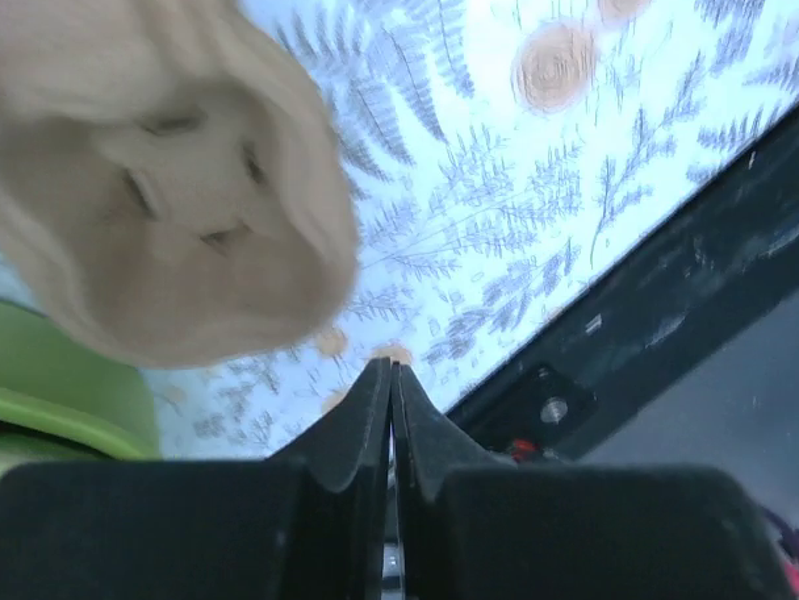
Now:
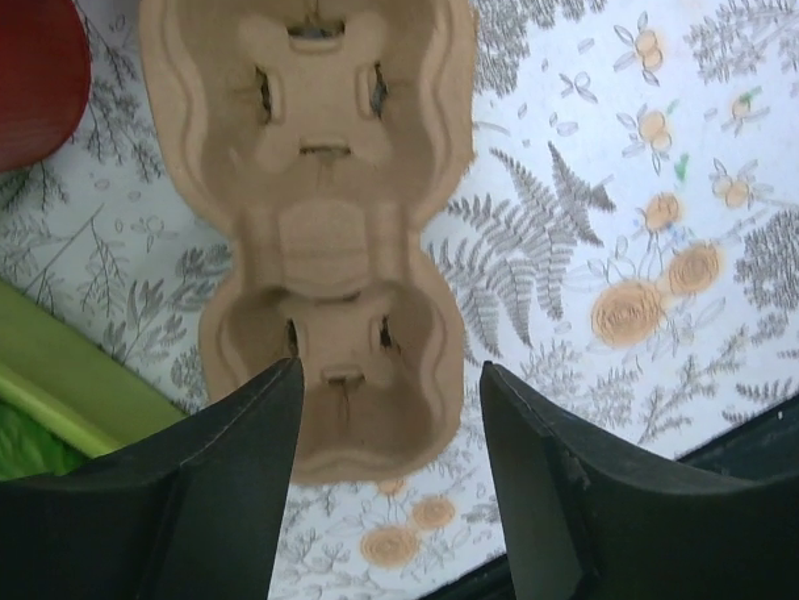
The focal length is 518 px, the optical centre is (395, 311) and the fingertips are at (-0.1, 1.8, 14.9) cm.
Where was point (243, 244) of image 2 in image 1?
out of view
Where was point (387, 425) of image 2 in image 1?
[279, 279]
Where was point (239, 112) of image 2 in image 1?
out of view
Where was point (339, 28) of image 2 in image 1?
out of view
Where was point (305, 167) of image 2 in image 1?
out of view
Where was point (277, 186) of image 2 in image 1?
out of view
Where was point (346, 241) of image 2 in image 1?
[94, 13]
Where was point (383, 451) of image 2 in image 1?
[276, 312]
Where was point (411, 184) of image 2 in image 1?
out of view
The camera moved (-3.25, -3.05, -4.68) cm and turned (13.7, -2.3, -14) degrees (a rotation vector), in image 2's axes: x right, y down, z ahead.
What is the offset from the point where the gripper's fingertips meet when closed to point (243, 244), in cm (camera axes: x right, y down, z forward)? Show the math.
In image 1: out of view, so can't triangulate
Depth by eye: about 18.9 cm
Right of the camera = (x - centre x) * depth / focal length = (243 - 395) * 18.9 / 518 = -5.5 cm
Down from the camera = (y - centre y) * depth / focal length = (244 - 311) * 18.9 / 518 = -2.4 cm
From the fingertips = (right, down, depth) - fingertips = (-5.5, -2.4, 18.9) - (-0.1, 1.8, 14.9) = (-5.4, -4.2, 4.0) cm
Between the fingers? no
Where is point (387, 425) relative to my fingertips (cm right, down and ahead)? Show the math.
In image 1: (279, 279)
Lens distortion: small
Corrected for the turn = (279, 279) rotated by (-13.7, 2.3, 14) degrees = (296, 378)
Disparity in x = 296 - 387 = -91 px
Pixels from centre = 296 - 395 = -99 px
Depth = (focal length * move right - pixels from centre * move ahead) / disparity = (518 * (-3.25) - (-99) * (-4.68)) / (-91) = (-1683.5 - 463.32) / (-91) = -2146.82 / (-91) = 23.6 cm
Right of the camera = (x - centre x) * depth / focal length = (387 - 395) * 23.6 / 518 = -0.4 cm
Down from the camera = (y - centre y) * depth / focal length = (425 - 311) * 23.6 / 518 = 5.2 cm
From the fingertips = (right, down, depth) - fingertips = (-0.4, 5.2, 23.6) - (-0.1, 1.8, 14.9) = (-0.3, 3.4, 8.7) cm
Between the fingers? no
